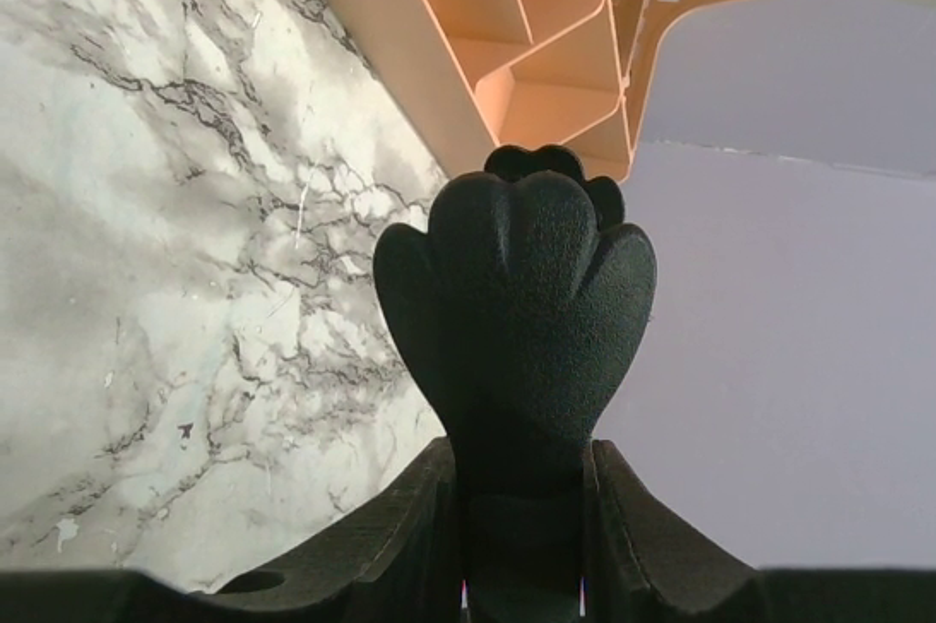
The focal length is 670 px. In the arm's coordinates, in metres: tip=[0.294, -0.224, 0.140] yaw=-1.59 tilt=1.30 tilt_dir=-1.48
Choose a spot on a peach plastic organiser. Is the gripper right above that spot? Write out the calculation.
Peach plastic organiser: pixel (500, 45)
Spot straight below the gripper: (58, 348)
Error right in the picture ≈ 0.204 m
Error up in the picture ≈ 0.015 m
Picture right, in the arm's axes = (cos(yaw), sin(yaw)) = (cos(-1.59), sin(-1.59)) = (-0.019, -1.000)
Picture up, in the arm's axes = (-sin(yaw), cos(yaw)) = (1.000, -0.019)
Move = error right * picture right + error up * picture up = 0.204 * (-0.019, -1.000) + 0.015 * (1.000, -0.019) = (0.011, -0.204) m
Goal = tip + move = (0.294, -0.224) + (0.011, -0.204) = (0.305, -0.428) m
Distance to move = sqrt(0.011^2 + (-0.204)^2) = 0.204 m
Lined up (within 0.02 m)? 0.204 >= 0.02, so no
